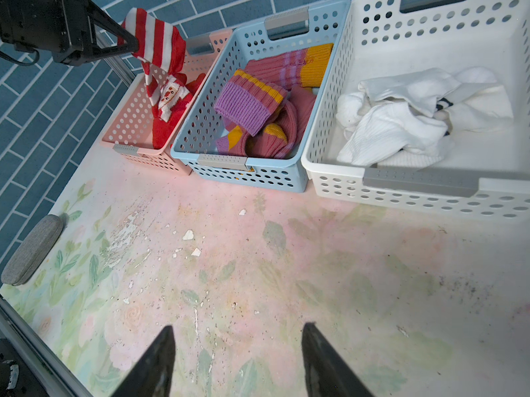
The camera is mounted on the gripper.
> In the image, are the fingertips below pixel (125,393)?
No
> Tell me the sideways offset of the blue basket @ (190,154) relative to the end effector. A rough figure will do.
6 centimeters to the left
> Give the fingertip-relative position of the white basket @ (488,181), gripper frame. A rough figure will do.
20 centimeters to the right; 3 centimeters up; 11 centimeters forward
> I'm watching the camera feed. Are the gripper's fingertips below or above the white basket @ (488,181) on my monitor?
Below
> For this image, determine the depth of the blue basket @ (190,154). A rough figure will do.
Approx. 33 centimeters
